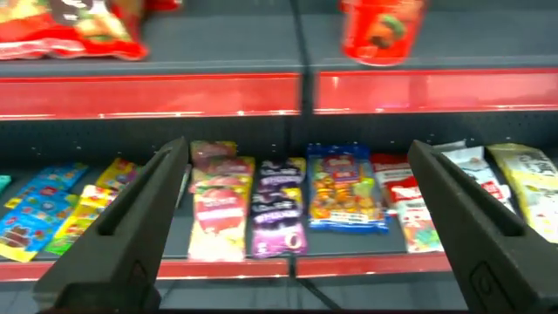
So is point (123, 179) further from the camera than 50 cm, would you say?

yes

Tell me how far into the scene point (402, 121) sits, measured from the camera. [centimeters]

Roughly 70.9 cm.

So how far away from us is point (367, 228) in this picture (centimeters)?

About 59.3 cm from the camera.

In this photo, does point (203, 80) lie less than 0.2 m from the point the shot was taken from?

no

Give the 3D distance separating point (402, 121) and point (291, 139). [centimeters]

27.6 cm

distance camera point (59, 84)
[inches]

Close to 10.8 in.

